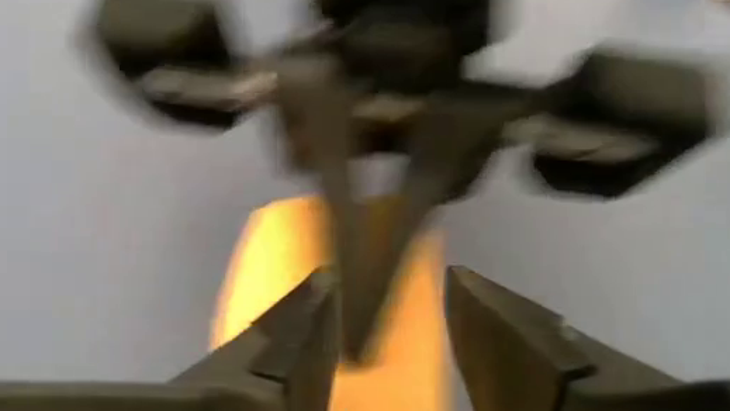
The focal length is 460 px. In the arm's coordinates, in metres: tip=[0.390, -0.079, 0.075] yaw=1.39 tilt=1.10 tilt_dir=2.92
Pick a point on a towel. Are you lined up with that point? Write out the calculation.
Towel: pixel (380, 382)
Going straight down, the gripper lands at: (376, 346)
Gap right in the image: about 0.002 m
Gap up in the image: about -0.008 m
Image right, in the arm's axes = (cos(yaw), sin(yaw)) = (cos(1.39), sin(1.39)) = (0.180, 0.984)
Image up, in the arm's axes = (-sin(yaw), cos(yaw)) = (-0.984, 0.180)
Move = gap right * image right + gap up * image up = 0.002 * (0.180, 0.984) + (-0.008) * (-0.984, 0.180) = (0.008, 0.001) m
Goal = tip + move = (0.390, -0.079) + (0.008, 0.001) = (0.398, -0.078) m
Distance to move = sqrt(0.008^2 + 0.001^2) = 0.008 m
Lined up (within 0.02 m)? 0.008 < 0.02, so yes
